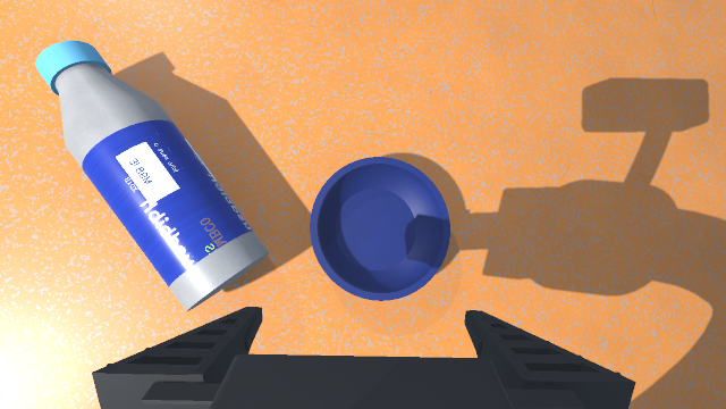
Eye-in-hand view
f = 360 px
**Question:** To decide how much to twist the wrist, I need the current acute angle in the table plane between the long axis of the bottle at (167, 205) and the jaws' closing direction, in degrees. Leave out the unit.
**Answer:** 52

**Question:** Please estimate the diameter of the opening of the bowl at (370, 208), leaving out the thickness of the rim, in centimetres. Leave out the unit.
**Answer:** 7.8

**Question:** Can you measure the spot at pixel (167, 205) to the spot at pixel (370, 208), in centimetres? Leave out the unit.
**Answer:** 11.6

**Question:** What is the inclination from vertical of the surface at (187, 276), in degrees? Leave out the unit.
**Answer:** 66

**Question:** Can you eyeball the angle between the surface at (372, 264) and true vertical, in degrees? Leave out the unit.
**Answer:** 89

